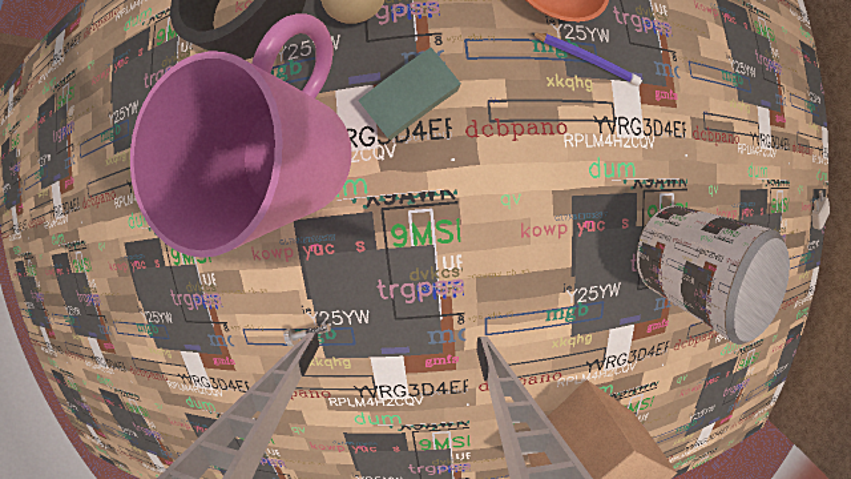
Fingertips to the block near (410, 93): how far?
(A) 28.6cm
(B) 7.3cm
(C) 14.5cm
(C) 14.5cm
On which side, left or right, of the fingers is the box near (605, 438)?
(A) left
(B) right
(B) right
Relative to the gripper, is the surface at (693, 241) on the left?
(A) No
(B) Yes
(A) No
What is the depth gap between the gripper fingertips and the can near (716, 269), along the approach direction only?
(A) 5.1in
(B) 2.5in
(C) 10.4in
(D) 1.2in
(D) 1.2in
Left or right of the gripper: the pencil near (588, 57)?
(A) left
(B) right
(B) right
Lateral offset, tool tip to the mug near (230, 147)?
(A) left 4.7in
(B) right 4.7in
(A) left 4.7in
